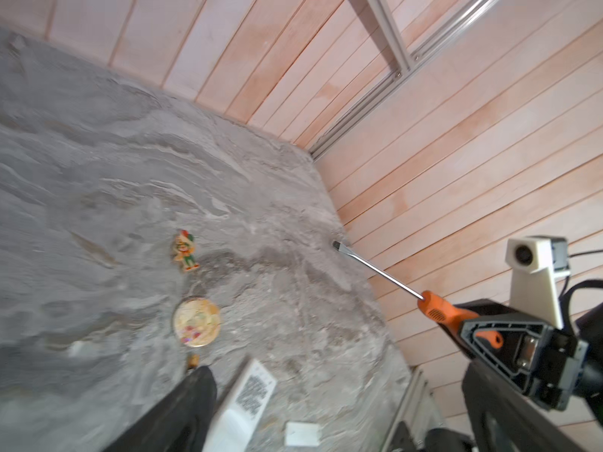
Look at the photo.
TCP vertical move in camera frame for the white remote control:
Down
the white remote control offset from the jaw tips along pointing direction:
4.3 inches
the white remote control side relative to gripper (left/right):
Left
